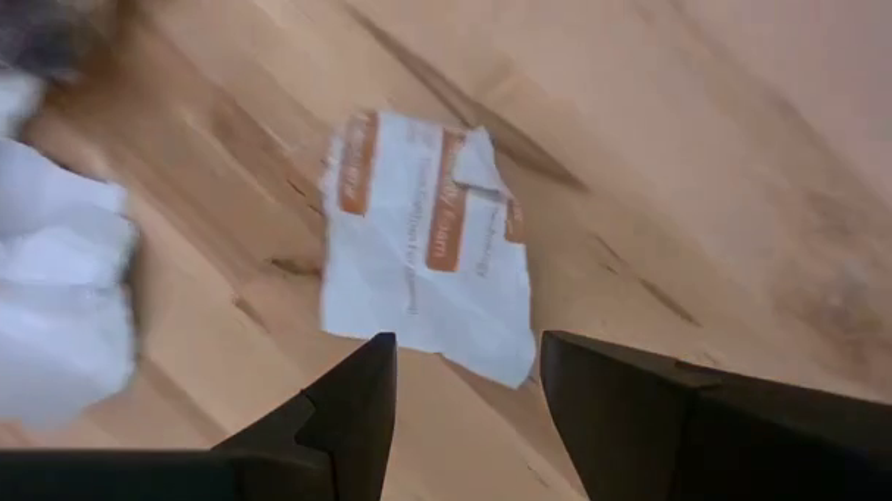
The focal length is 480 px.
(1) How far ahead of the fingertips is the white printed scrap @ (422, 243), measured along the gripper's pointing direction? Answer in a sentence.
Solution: In the pointing direction, the distance still to close between the jaws and the white printed scrap @ (422, 243) is 48 mm.
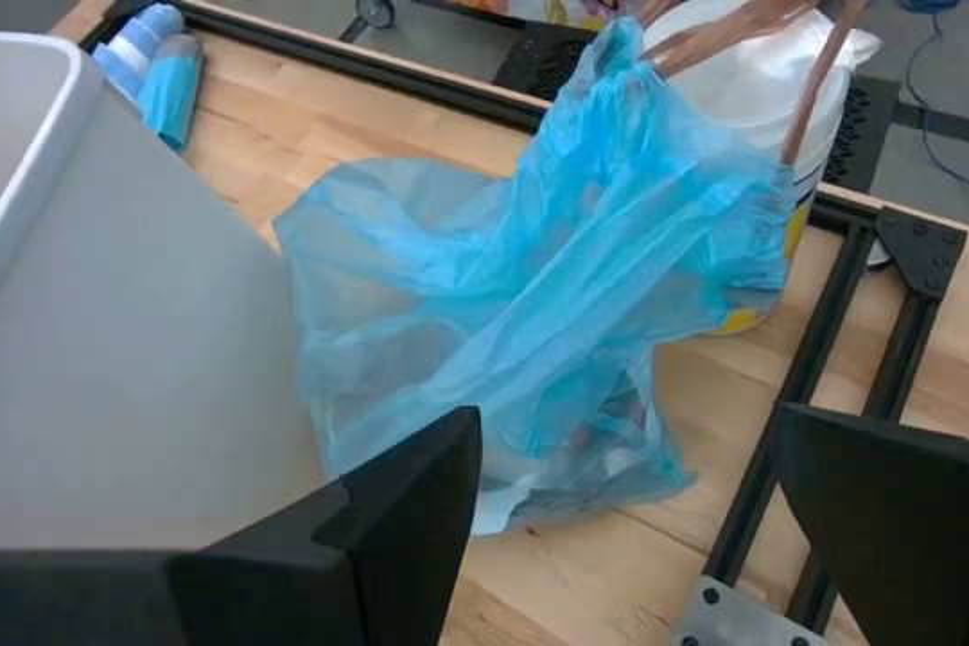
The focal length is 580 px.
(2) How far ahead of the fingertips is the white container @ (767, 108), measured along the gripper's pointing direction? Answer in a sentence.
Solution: In the pointing direction, the distance still to close between the jaws and the white container @ (767, 108) is 182 mm.
